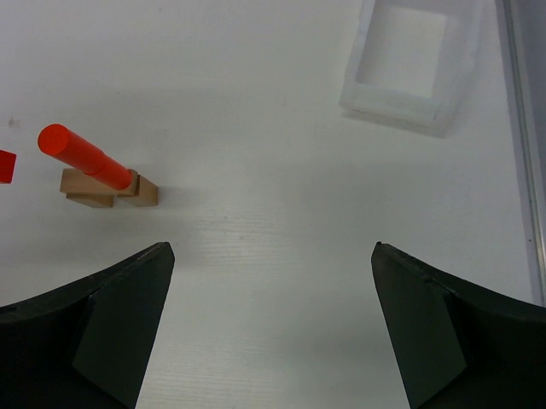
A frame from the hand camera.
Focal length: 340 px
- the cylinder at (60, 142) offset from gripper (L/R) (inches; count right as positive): -6.0
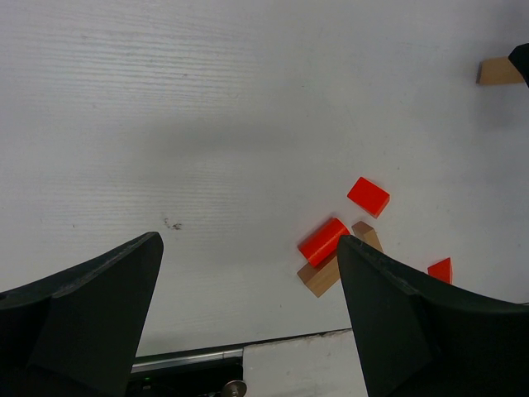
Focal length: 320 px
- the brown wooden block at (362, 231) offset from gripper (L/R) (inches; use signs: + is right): 4.2
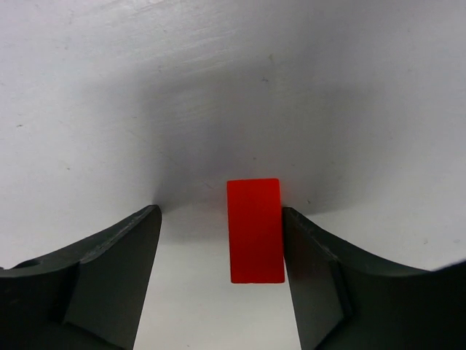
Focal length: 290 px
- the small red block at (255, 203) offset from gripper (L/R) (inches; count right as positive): 0.7
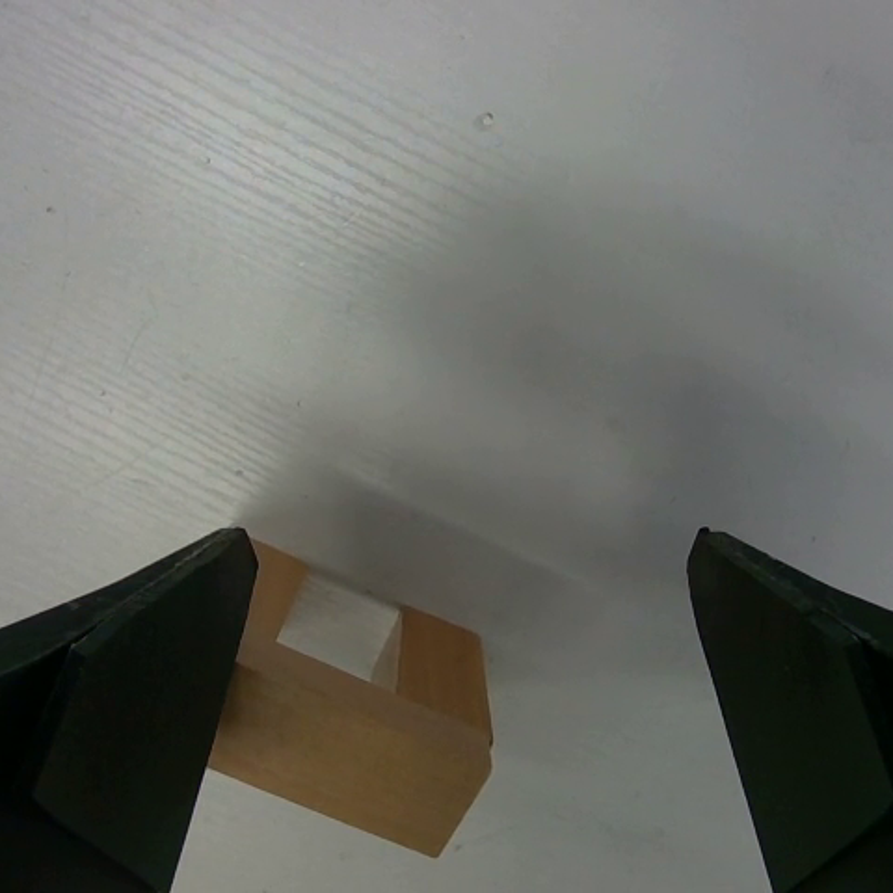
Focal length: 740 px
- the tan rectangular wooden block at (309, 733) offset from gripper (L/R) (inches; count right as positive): -1.2
